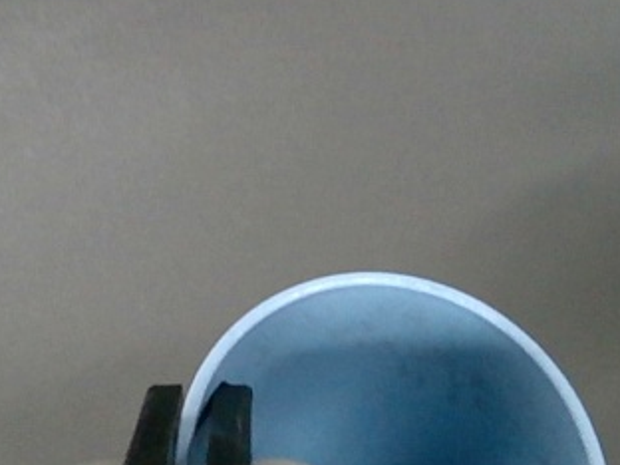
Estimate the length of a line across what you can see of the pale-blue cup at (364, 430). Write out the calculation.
Actual span ≈ 7.8 cm
Opposite edges: (182, 425), (597, 437)
Span in pixels = sqrt((597 - 182)^2 + (437 - 425)^2) = 415 px
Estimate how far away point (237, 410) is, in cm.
15.0
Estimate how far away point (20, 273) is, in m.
0.452
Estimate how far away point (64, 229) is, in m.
0.444
